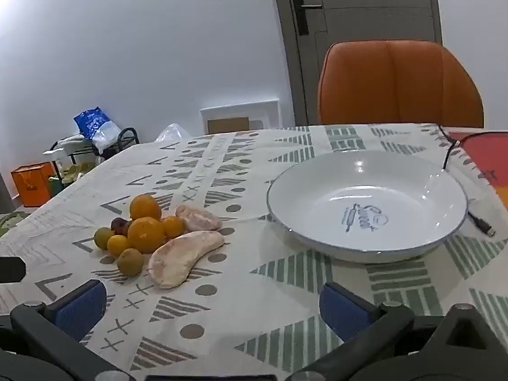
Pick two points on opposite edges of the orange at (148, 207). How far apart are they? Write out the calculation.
Real size ≈ 3.7 cm
Endpoints: (129, 207), (160, 207)
Apparent size = 160 − 129 = 31 px
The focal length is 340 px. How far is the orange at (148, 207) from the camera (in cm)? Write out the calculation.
Depth = focal length × real size / apparent size = 340 × 3.7 / 31 = 40.6 cm
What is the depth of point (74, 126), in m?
2.21
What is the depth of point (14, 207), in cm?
257.8
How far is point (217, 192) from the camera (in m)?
0.44
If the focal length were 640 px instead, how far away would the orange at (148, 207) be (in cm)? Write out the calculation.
Depth = focal length × real size / apparent size = 640 × 3.7 / 31 = 76.4 cm
